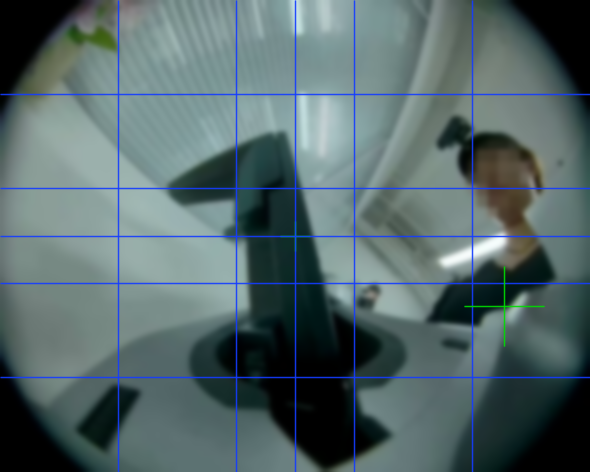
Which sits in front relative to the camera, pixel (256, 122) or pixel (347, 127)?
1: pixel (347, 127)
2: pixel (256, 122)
2

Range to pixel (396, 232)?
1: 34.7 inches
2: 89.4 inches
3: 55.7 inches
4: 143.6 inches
2

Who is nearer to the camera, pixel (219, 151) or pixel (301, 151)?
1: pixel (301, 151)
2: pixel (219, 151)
2

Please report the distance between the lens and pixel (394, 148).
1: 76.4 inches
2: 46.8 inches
2

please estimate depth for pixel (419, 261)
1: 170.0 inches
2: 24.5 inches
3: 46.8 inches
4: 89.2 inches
4

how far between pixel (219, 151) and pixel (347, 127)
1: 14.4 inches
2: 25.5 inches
2

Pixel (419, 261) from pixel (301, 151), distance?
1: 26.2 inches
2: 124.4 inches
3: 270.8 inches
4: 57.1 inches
2

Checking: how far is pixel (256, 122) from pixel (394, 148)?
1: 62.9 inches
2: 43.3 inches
1

